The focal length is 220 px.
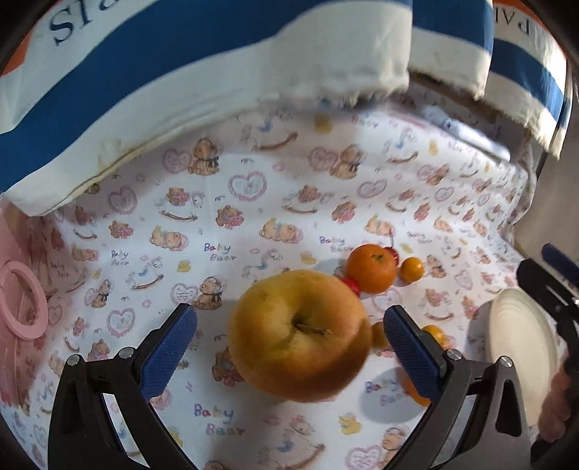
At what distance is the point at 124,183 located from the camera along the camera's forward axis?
0.547 feet

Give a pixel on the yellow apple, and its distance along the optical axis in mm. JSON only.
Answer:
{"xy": [299, 336], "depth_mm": 103}

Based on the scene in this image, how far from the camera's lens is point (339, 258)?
24.0 centimetres

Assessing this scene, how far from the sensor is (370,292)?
19.5cm

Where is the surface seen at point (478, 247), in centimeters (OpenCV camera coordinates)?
(32.2, 1.0, 27.3)

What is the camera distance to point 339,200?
0.782 ft

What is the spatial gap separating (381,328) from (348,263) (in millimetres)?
69

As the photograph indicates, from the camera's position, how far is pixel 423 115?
252mm

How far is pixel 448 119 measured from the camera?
0.209 m

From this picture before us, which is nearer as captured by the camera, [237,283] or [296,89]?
[296,89]

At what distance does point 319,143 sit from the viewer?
7.18 inches

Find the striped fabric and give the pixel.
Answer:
(203, 54)

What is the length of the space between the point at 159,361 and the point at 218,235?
184 millimetres

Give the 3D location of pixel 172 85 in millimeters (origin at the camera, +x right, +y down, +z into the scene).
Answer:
(-71, -95, 98)

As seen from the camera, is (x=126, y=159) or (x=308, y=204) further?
(x=308, y=204)

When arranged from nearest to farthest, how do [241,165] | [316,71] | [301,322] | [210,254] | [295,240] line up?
[316,71]
[301,322]
[241,165]
[210,254]
[295,240]

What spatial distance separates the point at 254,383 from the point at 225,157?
0.175 m

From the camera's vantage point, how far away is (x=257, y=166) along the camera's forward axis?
19.3 centimetres

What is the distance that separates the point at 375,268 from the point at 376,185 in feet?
0.312
